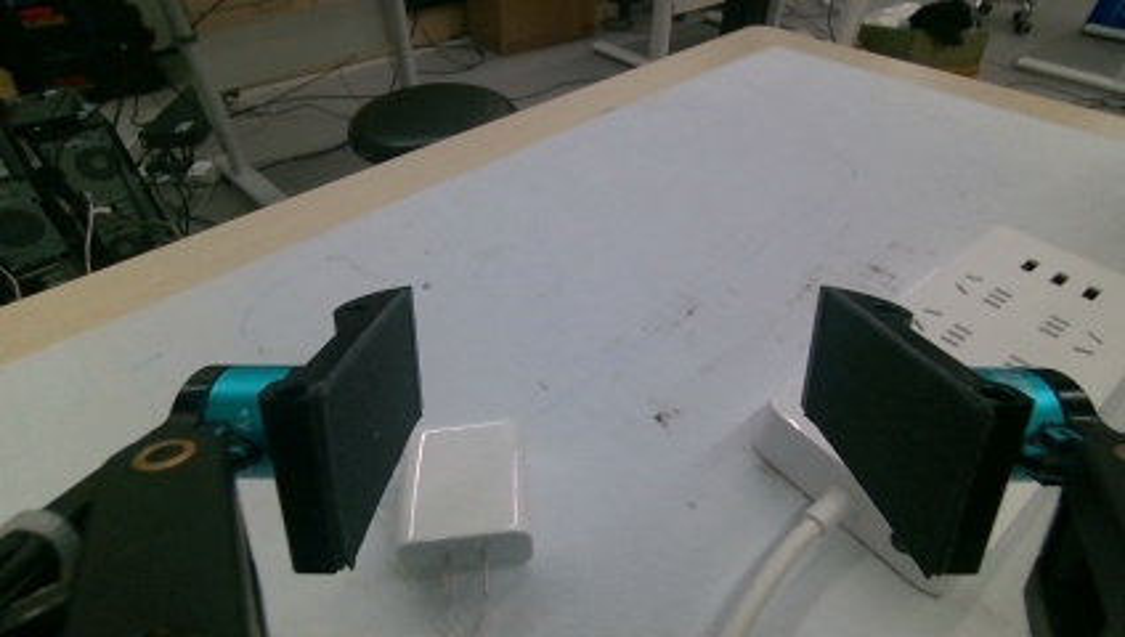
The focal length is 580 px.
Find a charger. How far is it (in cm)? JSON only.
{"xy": [468, 492], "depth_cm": 20.8}
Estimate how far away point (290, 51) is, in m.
1.549
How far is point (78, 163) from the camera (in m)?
1.234
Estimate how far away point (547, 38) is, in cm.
262.0
